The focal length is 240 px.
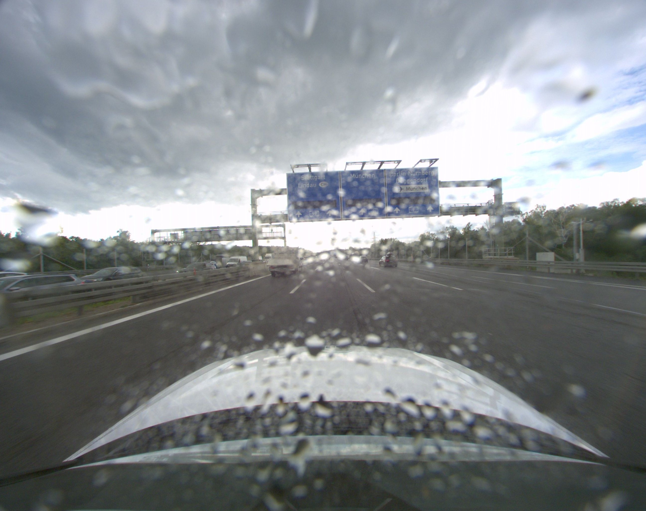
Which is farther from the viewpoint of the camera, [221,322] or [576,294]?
[576,294]

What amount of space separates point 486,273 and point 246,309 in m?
18.7

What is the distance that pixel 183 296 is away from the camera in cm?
1019

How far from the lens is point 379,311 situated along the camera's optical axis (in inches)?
260

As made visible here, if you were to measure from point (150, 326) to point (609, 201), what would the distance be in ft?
339

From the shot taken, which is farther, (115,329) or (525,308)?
(525,308)

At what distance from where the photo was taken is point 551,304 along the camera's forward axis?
282 inches

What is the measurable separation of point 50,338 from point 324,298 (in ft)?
22.1

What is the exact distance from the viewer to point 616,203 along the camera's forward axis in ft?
218

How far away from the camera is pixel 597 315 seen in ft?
18.9

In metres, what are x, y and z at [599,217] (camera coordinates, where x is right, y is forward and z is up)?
(74.99, 66.58, 9.82)

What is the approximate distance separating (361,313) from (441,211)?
26.3m

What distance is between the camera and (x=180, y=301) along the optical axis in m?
8.86

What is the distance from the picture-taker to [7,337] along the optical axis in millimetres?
4866

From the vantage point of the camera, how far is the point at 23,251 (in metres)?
57.4

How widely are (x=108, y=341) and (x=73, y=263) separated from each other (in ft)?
282

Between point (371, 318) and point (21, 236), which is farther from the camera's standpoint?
point (21, 236)

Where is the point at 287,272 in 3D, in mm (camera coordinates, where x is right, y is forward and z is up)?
(-2739, 16660, -1270)

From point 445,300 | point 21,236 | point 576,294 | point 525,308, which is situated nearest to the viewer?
point 525,308

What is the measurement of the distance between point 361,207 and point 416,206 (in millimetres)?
6289

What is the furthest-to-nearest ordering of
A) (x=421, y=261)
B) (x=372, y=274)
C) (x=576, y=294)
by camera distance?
(x=421, y=261) → (x=372, y=274) → (x=576, y=294)

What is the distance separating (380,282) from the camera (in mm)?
14148

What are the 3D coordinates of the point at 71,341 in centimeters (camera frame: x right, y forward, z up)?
(-511, 483, -172)
